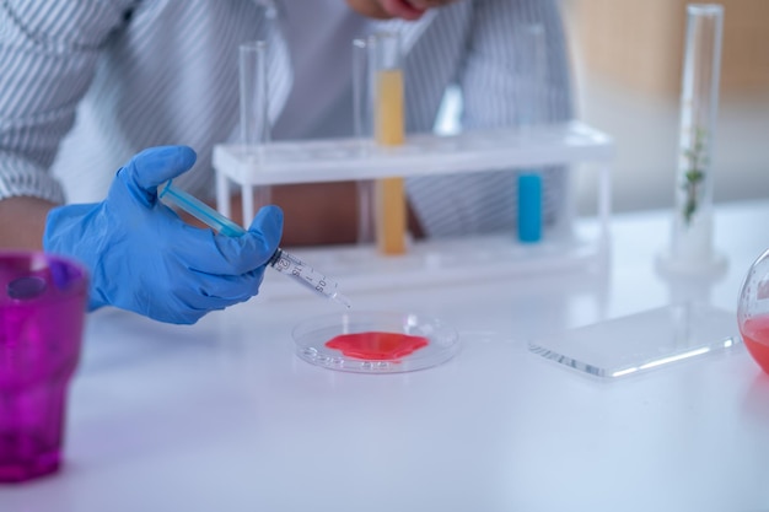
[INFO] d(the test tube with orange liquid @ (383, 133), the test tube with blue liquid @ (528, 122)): 10.9 centimetres
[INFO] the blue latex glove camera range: 90.9 centimetres
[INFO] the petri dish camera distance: 97.6 centimetres
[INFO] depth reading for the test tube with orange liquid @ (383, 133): 108.5 centimetres
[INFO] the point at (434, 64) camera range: 126.3 centimetres
